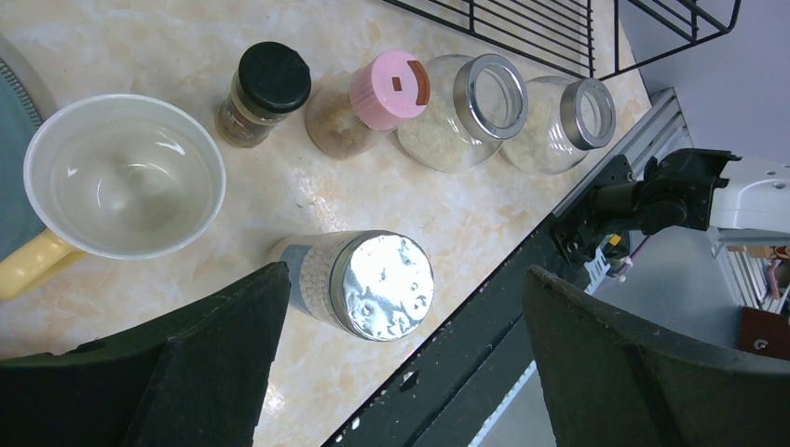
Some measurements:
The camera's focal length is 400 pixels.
Query: From the spot where the gripper fingertips meet, where is the white cup? I want three numbers in m, along the camera axes x right, y down, z forward.
Result: (-0.190, -0.058, 0.124)
Query: Using the camera's axis convention (x right, y down, z forward), give the vector in m that goes from the gripper's fingertips to the silver-lidded jar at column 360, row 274.
Result: (-0.020, 0.006, 0.050)
